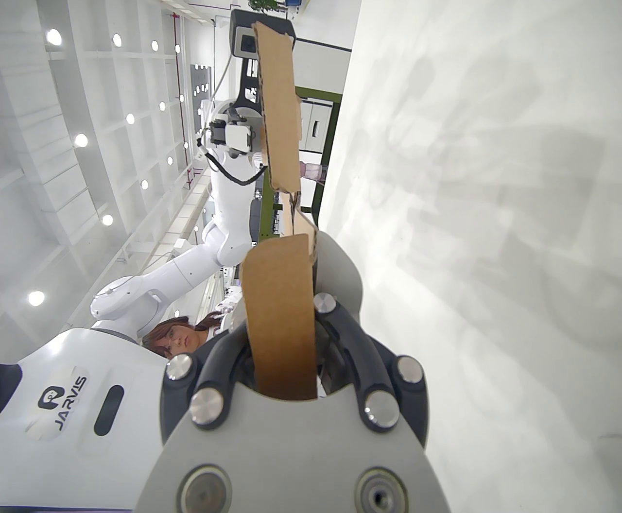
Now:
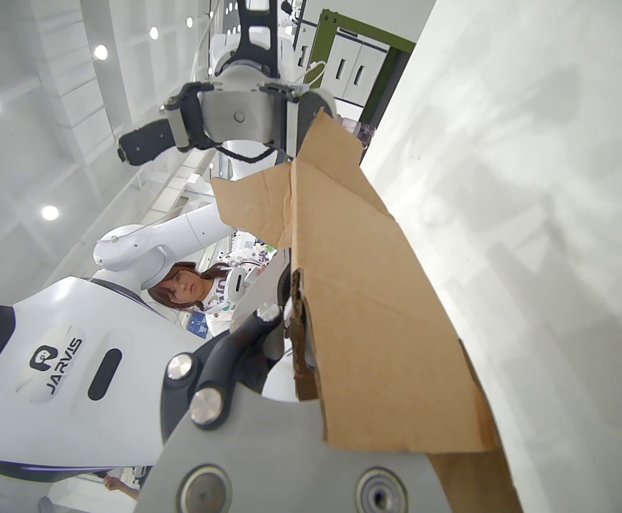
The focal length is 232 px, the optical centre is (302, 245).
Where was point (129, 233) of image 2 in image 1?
[122, 284]
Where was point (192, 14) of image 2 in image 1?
[163, 99]
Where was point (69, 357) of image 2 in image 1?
[75, 394]
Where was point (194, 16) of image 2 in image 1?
[165, 100]
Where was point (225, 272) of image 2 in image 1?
[219, 320]
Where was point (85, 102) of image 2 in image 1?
[68, 187]
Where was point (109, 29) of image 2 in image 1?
[88, 119]
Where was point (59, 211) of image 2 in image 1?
[45, 295]
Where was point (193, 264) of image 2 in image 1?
[186, 318]
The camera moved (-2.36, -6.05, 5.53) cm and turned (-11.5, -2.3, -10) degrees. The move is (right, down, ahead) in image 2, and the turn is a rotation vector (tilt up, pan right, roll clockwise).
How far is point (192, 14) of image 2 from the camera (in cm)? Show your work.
Match in image 1: (163, 99)
Lens distortion: too large to triangulate
Depth by eye ≈ 507.0 cm
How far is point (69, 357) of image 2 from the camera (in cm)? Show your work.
Match in image 1: (75, 394)
Lens distortion: too large to triangulate
Depth by eye ≈ 28.6 cm
